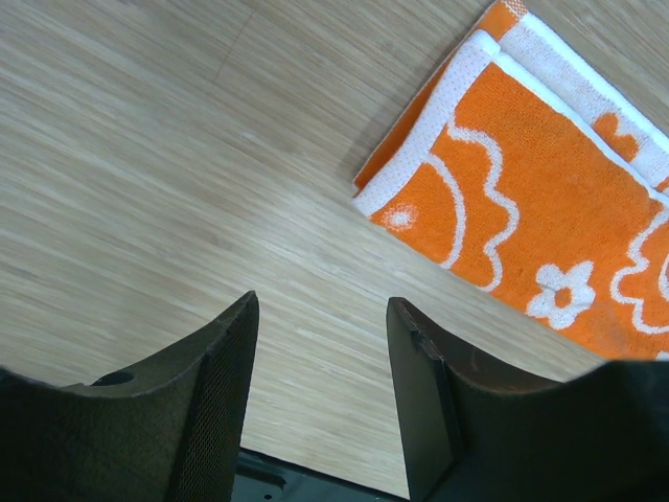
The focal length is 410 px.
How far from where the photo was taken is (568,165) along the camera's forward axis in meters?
0.233

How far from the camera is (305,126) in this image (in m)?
0.216

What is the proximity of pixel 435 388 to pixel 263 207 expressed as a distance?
0.171m

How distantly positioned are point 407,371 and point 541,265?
191 mm

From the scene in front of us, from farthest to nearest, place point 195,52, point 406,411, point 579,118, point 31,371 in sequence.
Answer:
point 31,371, point 579,118, point 195,52, point 406,411

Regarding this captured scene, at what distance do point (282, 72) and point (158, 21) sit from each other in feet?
0.200

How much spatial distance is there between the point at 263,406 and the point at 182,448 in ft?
0.813

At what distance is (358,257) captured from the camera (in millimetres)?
254

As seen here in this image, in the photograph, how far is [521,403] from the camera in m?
0.049

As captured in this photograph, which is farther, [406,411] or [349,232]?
[349,232]

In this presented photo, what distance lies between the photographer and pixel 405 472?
0.348 metres

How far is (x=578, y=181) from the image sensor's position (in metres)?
0.238

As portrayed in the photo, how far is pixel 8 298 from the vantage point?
246mm

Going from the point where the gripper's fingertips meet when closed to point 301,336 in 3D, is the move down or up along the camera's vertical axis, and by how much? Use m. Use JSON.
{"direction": "down", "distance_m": 0.037}

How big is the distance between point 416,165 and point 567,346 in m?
0.187

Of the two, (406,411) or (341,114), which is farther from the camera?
(341,114)

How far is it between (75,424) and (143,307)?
0.761 feet

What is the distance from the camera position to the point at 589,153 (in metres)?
0.232

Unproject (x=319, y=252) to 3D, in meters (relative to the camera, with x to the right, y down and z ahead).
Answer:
(-0.010, 0.000, 0.250)

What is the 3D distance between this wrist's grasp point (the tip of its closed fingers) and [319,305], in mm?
119

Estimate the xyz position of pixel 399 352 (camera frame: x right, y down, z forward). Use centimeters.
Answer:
(1.9, 2.9, 12.0)

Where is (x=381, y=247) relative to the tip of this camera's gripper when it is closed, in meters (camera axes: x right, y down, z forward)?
(0.031, -0.022, 0.103)

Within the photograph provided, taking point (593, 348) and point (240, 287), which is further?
point (593, 348)

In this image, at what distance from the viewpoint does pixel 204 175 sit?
0.223 m

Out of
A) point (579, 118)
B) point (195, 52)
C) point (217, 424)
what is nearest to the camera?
point (217, 424)

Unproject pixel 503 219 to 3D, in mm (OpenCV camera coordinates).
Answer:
(101, -21, 246)

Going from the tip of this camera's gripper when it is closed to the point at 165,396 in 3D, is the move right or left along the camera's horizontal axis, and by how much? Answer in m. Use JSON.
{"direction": "left", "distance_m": 0.022}
